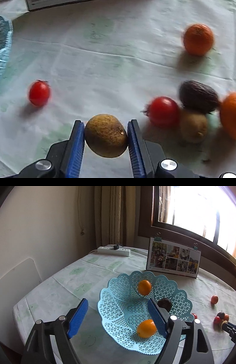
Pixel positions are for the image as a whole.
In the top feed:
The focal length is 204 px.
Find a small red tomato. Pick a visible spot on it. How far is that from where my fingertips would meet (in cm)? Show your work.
Where the fingertips would meet: at (107, 130), depth ≈ 12.9 cm
Small red tomato: at (39, 92), depth ≈ 20.9 cm
Ahead = object depth − fingertip depth = 20.9 − 12.9 = 8.0 cm
Right of the fingertips ≈ -7.2 cm
Down from the fingertips ≈ -1.6 cm
Straight-line distance = √(ahead² + right² + down²) = √(8.0² + (-7.2)² + (-1.6)²) = 10.9 cm
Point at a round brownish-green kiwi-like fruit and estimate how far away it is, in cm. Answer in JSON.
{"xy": [106, 136], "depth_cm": 11.0}
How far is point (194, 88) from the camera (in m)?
0.156
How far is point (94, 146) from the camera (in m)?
0.113
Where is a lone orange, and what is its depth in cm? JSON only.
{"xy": [198, 39], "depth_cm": 20.8}
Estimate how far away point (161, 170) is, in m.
0.073
